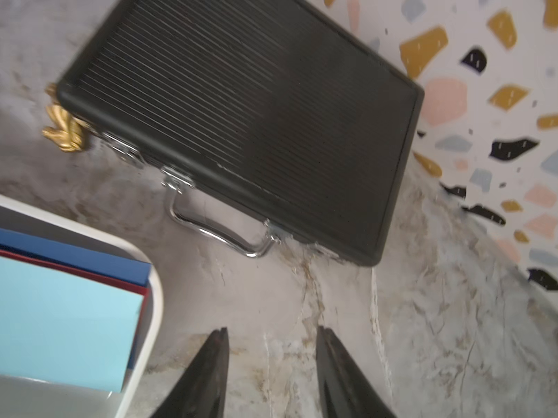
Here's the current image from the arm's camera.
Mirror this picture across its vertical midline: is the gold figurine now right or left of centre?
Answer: Right
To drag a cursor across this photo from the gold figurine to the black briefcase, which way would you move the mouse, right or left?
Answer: Right
